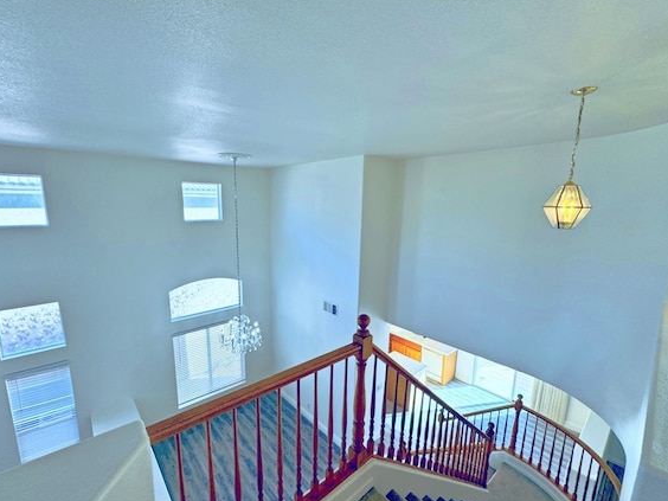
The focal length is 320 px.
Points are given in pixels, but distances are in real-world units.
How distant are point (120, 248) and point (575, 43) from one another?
5.55m

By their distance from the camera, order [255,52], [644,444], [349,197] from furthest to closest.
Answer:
[349,197] > [255,52] > [644,444]

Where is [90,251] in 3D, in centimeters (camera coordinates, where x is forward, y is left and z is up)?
(447, 362, -2)

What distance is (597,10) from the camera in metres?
1.27

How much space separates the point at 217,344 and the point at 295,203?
3.21 metres

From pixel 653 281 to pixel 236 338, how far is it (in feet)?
16.4

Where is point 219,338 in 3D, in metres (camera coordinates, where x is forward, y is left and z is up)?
(6.14, 2.30, -1.75)

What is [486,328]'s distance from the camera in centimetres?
437

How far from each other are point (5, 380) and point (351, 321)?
489 cm

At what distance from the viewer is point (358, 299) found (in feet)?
16.0

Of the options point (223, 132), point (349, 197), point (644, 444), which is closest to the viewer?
point (644, 444)

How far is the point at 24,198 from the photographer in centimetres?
394

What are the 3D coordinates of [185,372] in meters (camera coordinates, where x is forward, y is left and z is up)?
(5.75, 2.82, -2.30)

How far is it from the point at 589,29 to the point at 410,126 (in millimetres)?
1613

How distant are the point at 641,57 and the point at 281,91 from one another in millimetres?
1894

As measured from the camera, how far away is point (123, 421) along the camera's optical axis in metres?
4.68

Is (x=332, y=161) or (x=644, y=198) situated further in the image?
(x=332, y=161)

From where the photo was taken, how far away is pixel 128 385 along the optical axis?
198 inches

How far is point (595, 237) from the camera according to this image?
3.50 m

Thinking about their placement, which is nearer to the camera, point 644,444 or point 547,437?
point 644,444

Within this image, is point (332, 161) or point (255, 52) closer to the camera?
point (255, 52)

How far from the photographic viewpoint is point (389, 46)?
1501mm

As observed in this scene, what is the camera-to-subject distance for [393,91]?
6.80 feet
